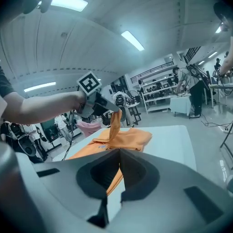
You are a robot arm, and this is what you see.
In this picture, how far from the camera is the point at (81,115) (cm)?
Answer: 25.2 cm
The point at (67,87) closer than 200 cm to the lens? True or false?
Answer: False
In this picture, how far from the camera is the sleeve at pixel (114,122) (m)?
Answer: 0.309 m
